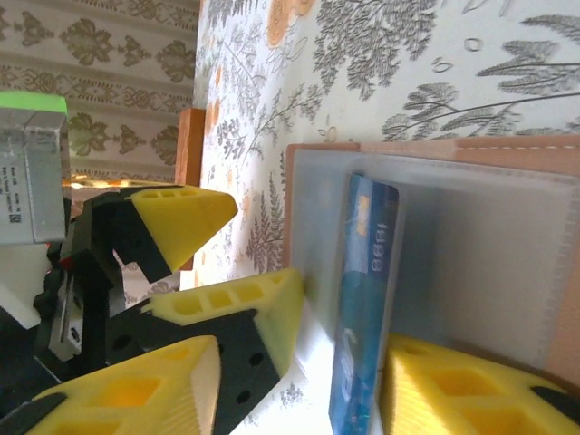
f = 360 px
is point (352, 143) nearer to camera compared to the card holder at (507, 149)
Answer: Nope
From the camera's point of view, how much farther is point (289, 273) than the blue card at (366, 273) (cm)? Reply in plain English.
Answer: The front-to-back separation from the blue card at (366, 273) back to point (289, 273) is 6.3 centimeters.
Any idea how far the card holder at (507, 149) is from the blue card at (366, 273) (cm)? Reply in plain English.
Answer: A straight line from the card holder at (507, 149) to the blue card at (366, 273) would be 4.4 centimeters long.
